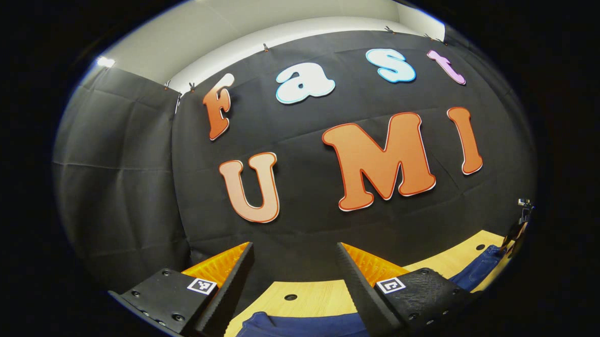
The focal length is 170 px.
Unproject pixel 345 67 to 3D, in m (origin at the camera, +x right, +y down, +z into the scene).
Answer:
(0.199, -0.493, 0.550)

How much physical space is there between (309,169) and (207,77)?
38.63 inches

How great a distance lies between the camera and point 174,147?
0.733 meters

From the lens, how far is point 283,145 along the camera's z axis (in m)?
0.601

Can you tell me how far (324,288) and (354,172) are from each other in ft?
2.029

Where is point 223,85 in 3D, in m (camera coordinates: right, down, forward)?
(-0.403, -0.518, 0.701)

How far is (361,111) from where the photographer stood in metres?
0.526

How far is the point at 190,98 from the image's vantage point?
78.7 centimetres

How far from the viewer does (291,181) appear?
0.589 meters

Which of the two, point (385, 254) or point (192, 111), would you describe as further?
point (192, 111)

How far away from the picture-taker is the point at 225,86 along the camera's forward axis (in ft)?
2.287

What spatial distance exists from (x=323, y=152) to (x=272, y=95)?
0.370m

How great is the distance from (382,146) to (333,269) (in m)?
0.616

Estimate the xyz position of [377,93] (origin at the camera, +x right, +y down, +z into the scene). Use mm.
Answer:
(292, -324, 503)

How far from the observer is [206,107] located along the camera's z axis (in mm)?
744

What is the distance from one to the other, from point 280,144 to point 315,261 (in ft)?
1.887

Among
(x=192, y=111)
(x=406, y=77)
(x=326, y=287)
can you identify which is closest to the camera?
(x=406, y=77)

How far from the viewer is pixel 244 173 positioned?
65.1cm

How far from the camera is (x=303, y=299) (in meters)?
0.476

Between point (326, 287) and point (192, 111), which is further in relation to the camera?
point (192, 111)

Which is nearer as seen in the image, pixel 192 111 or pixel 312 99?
pixel 312 99

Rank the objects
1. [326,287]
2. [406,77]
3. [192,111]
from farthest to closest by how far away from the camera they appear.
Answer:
[192,111]
[326,287]
[406,77]

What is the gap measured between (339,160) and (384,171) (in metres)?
0.164
